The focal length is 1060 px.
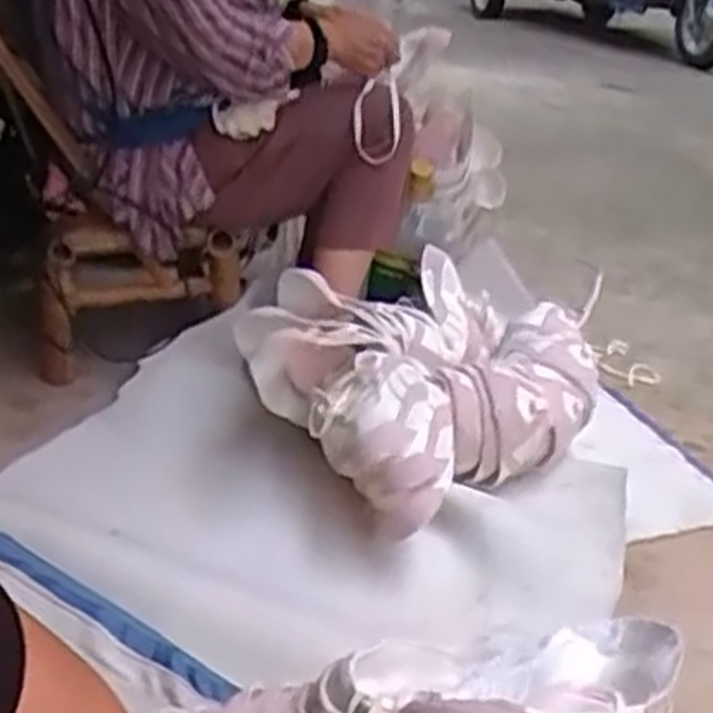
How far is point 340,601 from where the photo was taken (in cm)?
126.3

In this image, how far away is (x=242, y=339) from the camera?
4.661 feet

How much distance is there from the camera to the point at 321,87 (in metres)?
1.527

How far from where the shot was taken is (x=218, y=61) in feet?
4.432

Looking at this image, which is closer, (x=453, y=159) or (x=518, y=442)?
(x=518, y=442)

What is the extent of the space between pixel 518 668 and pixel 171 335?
942 mm

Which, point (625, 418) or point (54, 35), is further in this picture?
point (625, 418)

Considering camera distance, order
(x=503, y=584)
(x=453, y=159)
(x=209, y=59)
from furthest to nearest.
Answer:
(x=453, y=159) > (x=209, y=59) > (x=503, y=584)

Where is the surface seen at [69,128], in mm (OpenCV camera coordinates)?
(-381, -303, 1442)

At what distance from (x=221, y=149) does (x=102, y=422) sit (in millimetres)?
422

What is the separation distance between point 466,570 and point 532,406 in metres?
0.232

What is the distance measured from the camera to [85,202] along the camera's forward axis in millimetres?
1499

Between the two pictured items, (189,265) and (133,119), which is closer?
(133,119)

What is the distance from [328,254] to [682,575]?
27.63 inches

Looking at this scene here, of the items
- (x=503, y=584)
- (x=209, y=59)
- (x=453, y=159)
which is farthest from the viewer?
(x=453, y=159)

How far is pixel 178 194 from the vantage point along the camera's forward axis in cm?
146.1

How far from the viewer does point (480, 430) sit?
1.354 meters

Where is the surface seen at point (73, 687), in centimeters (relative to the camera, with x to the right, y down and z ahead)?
(-7.9, 9.3, 29.9)

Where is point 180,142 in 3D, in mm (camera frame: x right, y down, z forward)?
(-234, -285, 1435)

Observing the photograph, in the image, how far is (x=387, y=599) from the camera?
125.1 cm

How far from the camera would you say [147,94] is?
1418mm

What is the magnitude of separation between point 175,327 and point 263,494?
12.25 inches

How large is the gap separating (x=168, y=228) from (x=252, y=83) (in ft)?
0.771
